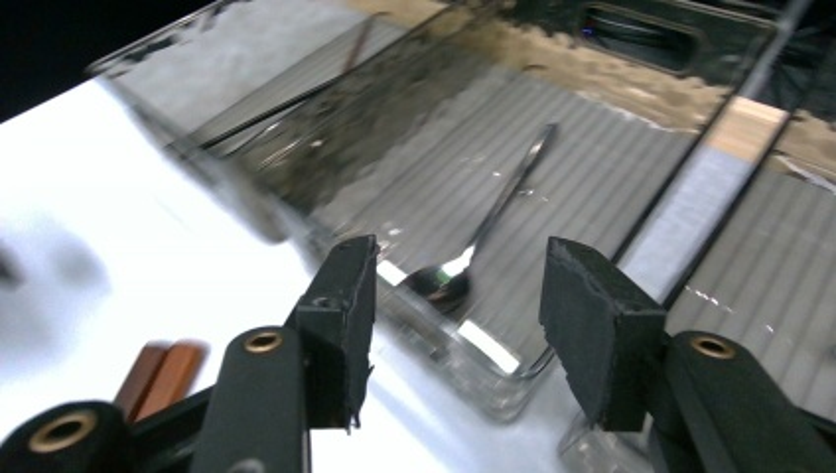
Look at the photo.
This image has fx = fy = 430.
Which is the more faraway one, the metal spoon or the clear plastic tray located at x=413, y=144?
the clear plastic tray
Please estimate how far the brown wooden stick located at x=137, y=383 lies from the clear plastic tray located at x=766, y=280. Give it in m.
0.333 m
